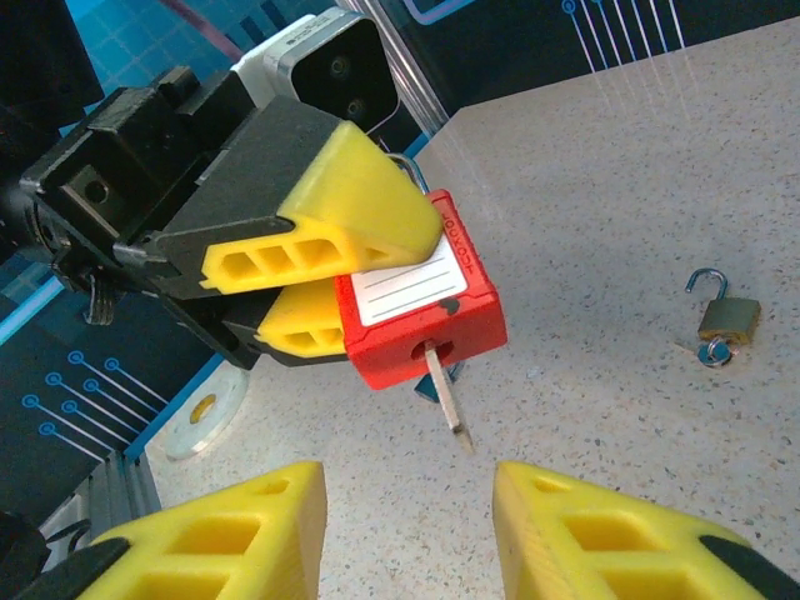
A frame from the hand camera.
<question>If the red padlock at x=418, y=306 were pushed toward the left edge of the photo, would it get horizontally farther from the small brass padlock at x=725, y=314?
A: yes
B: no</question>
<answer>A</answer>
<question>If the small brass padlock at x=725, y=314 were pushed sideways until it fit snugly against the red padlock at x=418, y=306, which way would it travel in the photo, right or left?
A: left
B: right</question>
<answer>A</answer>
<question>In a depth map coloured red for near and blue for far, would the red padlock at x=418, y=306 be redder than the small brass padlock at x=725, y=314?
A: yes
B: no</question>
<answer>A</answer>
